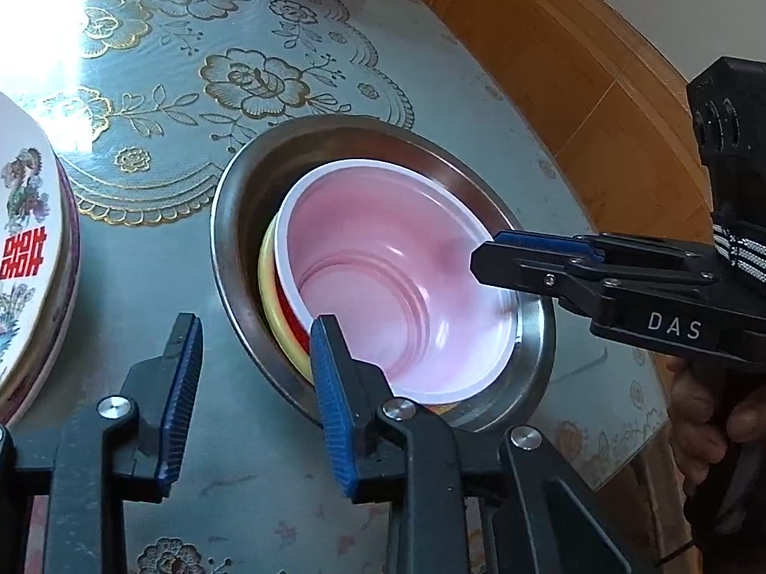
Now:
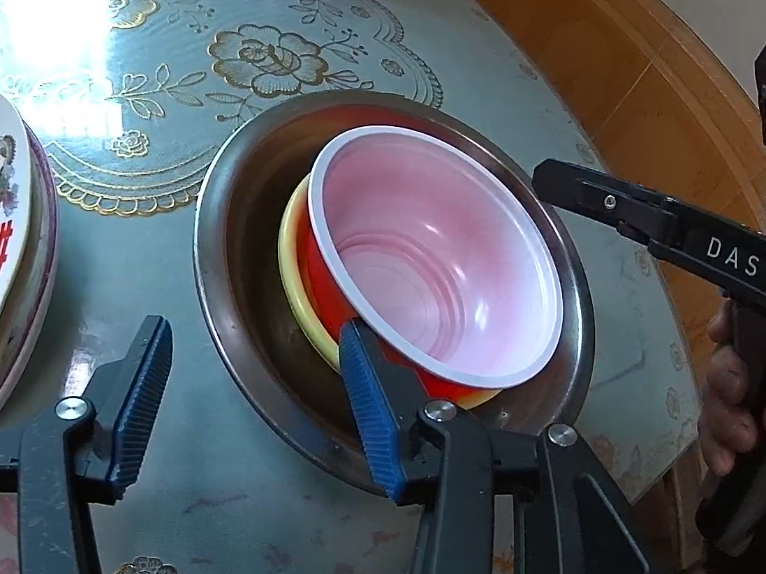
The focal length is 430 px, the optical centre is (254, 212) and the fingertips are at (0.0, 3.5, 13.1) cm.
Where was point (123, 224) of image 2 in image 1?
[131, 233]
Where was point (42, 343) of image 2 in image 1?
[67, 342]
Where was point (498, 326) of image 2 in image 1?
[458, 342]
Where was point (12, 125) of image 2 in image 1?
[37, 138]
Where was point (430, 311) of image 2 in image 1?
[399, 328]
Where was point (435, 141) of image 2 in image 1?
[406, 172]
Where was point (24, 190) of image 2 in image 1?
[54, 199]
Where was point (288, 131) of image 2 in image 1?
[282, 152]
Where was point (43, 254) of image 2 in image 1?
[70, 258]
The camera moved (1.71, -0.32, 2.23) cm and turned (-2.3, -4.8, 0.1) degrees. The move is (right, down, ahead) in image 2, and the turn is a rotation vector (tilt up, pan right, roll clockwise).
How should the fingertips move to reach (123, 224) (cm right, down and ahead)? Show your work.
In image 1: (131, 233)
Lens distortion: small
With the camera's turn undone = (131, 233) rotated by (2.3, 4.8, -0.1) degrees = (169, 216)
Disparity in x = 169 - 123 = 46 px
Pixels from centre = 169 - 254 = -85 px
Depth = (focal length · move right - pixels from centre · move ahead) / disparity = (430 · 1.71 - (-85) · 2.23) / 46 = (735.3 - (-189.55)) / 46 = 924.85 / 46 = 20.1 cm
Right of the camera ≈ -6.4 cm
Down from the camera ≈ 0.5 cm
From the fingertips = (right, down, depth) - fingertips = (-6.4, 0.5, 20.1) - (0.0, 3.5, 13.1) = (-6.4, -3.0, 7.0) cm
Is that point where the fingertips would close? no
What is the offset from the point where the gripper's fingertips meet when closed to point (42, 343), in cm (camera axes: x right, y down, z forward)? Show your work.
In image 1: (67, 342)
Lens distortion: too large to triangulate
Estimated depth ≈ 15.6 cm
Right of the camera ≈ -8.8 cm
Down from the camera ≈ 5.4 cm
From the fingertips = (right, down, depth) - fingertips = (-8.8, 5.4, 15.6) - (0.0, 3.5, 13.1) = (-8.8, 1.9, 2.5) cm
Is that point where the fingertips would close? no
